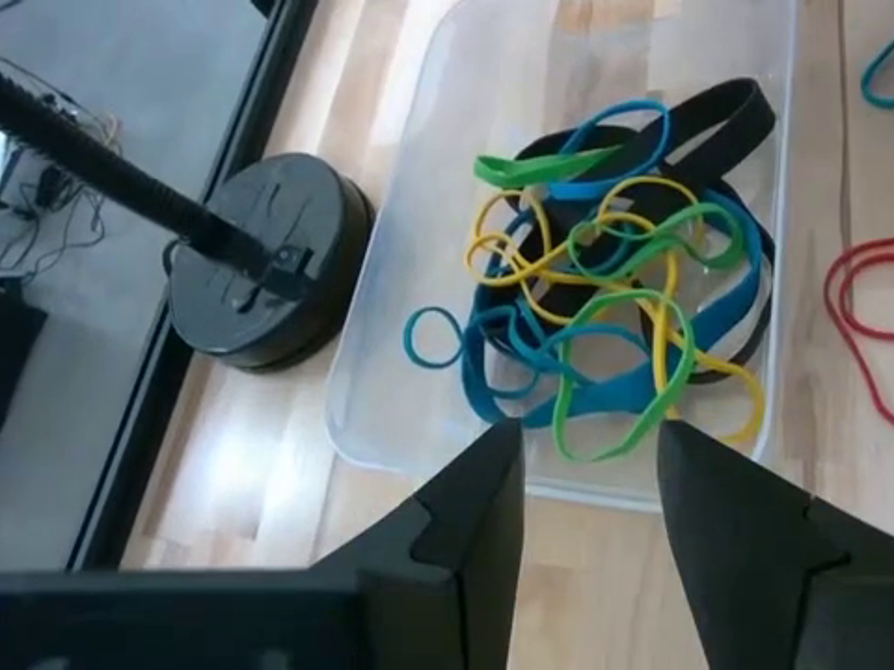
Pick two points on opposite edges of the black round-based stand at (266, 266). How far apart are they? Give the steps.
Actual size ≈ 12.3 cm
Edges: (234, 365), (304, 155)
Size in pixels = √((304 − 234)² + (365 − 155)²) = 221 px
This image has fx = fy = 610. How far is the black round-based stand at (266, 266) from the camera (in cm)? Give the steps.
Distance = focal length × actual size ÷ size in pixels = 610 × 12.3 ÷ 221 = 34.0 cm
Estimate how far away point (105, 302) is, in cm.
205.8
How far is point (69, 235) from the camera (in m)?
2.325
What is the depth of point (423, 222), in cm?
32.5
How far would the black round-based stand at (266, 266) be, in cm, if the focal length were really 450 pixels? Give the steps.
Distance = focal length × actual size ÷ size in pixels = 450 × 12.3 ÷ 221 = 25.0 cm
